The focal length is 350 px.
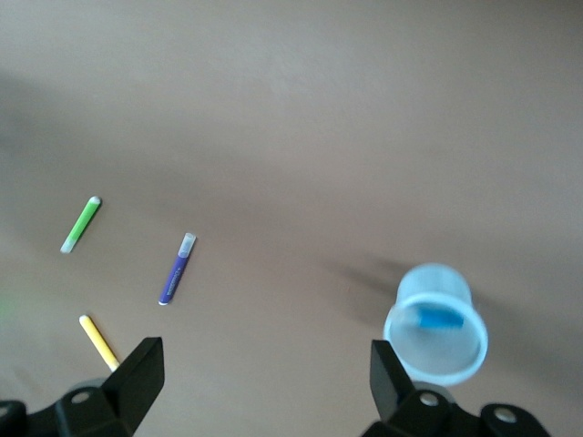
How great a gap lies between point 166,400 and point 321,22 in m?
0.628

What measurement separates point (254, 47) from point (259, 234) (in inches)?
9.29

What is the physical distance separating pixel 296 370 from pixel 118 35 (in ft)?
1.771

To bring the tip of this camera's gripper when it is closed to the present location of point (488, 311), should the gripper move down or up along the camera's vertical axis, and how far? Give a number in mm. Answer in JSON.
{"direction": "down", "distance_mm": 44}

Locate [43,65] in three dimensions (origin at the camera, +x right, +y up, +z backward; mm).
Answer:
(-402, 248, -560)

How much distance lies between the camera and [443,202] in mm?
388

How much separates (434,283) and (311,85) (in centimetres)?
26.1

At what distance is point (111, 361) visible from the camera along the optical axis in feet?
2.053

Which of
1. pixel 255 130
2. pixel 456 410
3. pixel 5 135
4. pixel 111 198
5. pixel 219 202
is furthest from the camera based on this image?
pixel 5 135

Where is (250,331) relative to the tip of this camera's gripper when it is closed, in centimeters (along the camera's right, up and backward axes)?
(-5.3, -10.4, -35.0)

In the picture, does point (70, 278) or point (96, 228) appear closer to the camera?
point (96, 228)

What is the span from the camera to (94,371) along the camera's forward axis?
26.02 inches

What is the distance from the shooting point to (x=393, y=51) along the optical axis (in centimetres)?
37.7

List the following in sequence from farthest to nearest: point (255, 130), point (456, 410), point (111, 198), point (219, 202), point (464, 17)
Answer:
point (111, 198) → point (219, 202) → point (255, 130) → point (464, 17) → point (456, 410)

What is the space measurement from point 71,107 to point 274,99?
35.3cm

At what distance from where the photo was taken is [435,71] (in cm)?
36.6

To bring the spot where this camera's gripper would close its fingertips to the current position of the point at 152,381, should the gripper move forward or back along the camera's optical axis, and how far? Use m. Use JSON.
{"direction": "back", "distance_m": 0.025}

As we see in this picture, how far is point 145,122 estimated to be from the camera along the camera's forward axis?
1.674 feet

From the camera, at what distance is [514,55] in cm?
34.0

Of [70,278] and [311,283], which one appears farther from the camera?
[70,278]

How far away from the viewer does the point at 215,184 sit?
0.487m

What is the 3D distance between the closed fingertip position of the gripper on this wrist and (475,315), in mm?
227

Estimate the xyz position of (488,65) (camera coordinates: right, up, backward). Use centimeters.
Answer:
(19.5, 15.5, -34.9)

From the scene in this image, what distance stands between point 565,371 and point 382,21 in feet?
1.398

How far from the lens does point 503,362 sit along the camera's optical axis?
0.397 meters

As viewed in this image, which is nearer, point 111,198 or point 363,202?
point 363,202

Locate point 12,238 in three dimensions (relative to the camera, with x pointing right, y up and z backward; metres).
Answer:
(-0.542, -0.037, -0.672)
